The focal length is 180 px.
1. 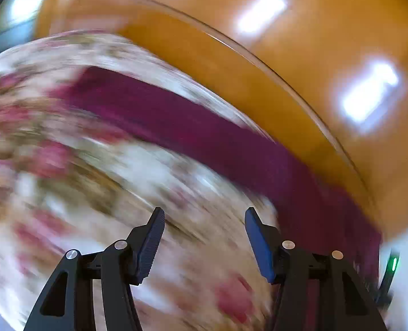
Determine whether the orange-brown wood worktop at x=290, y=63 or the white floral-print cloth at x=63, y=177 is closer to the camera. The white floral-print cloth is nearer the lens.
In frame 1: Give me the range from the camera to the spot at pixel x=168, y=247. Looks like 16.1cm.
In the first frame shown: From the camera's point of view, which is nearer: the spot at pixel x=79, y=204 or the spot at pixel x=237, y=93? The spot at pixel x=79, y=204, by the look of it.
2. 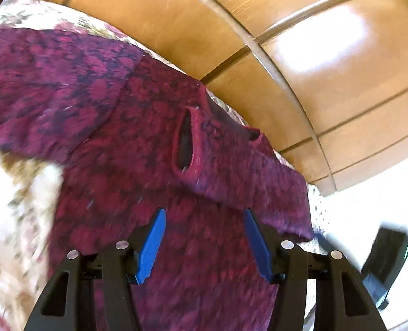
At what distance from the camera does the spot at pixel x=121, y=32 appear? The spot at pixel x=121, y=32 sits about 22.2cm away.
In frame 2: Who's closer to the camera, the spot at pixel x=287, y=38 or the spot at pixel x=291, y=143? The spot at pixel x=287, y=38, I think.
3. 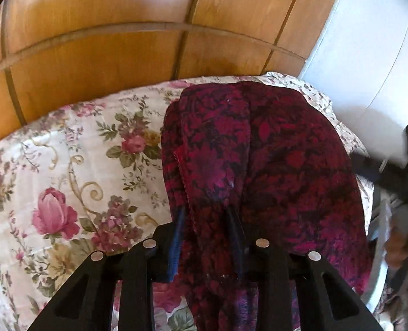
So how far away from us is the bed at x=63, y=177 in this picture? It's 16.1cm away.
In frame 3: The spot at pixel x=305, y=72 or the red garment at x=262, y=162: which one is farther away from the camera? the spot at pixel x=305, y=72
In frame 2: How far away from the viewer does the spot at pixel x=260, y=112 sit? It's about 39.9cm away.
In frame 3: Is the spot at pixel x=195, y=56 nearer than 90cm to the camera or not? Yes.
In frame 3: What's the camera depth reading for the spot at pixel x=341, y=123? I'd say 58.7cm.
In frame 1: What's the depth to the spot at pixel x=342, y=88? About 33.3cm from the camera.
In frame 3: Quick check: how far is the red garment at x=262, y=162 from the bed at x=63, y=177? ~21.4cm
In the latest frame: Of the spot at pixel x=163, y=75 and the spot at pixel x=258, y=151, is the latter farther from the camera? No.
